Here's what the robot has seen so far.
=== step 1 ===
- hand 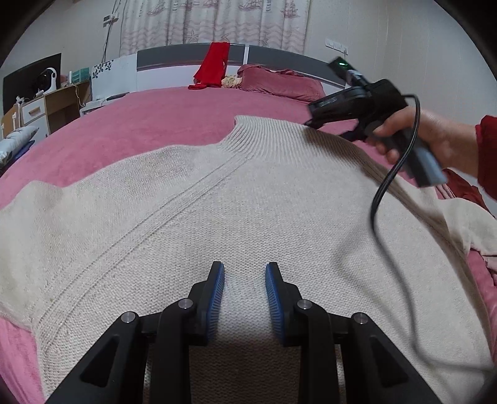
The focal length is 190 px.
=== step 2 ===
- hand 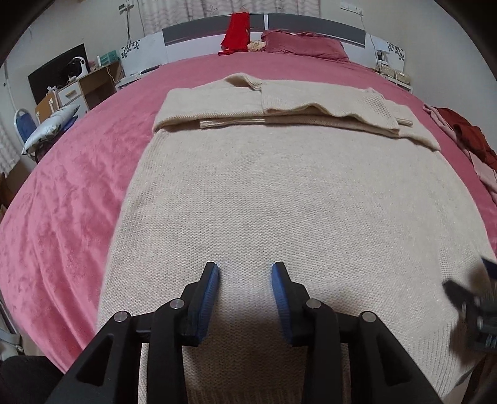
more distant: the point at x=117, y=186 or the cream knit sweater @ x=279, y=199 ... the point at x=117, y=186
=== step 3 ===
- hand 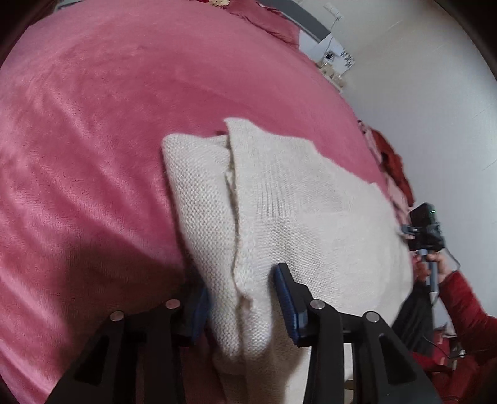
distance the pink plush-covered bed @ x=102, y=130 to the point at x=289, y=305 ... 17.1cm
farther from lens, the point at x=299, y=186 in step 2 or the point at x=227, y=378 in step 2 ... the point at x=299, y=186 in step 2
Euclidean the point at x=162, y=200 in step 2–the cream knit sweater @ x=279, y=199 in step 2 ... 9.6cm
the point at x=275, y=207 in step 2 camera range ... 14.0cm
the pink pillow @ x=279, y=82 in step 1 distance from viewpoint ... 117.7cm
